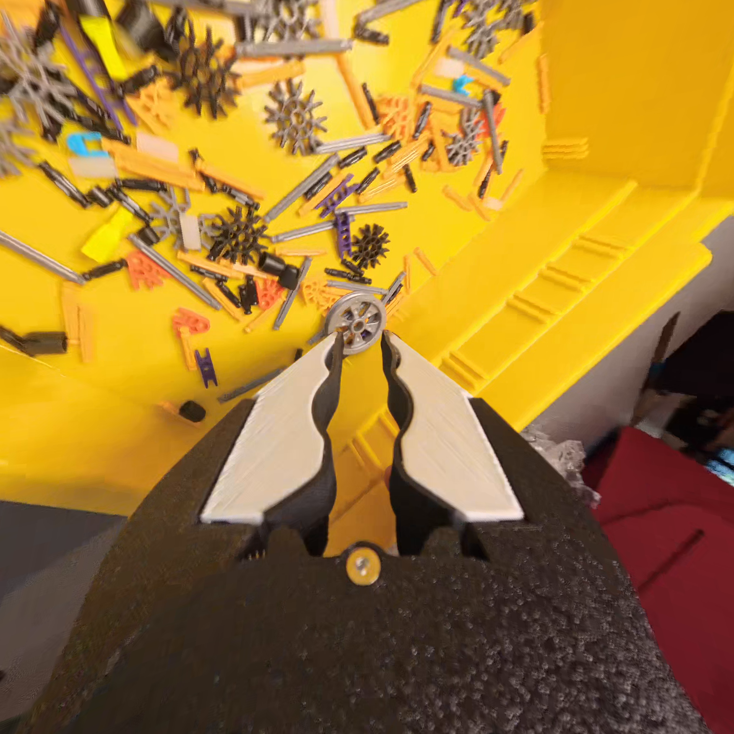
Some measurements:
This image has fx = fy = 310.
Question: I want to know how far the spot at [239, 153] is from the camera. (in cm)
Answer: 11.5 cm.

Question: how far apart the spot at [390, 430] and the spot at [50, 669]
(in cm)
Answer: 32.8 cm.

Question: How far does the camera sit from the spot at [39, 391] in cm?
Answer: 11.6 cm.

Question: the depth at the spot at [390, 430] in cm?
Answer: 16.2 cm.

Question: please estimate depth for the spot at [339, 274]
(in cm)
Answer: 15.9 cm.

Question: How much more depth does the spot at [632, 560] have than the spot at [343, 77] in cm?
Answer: 27.3 cm.

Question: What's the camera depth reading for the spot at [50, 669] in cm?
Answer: 23.4 cm.

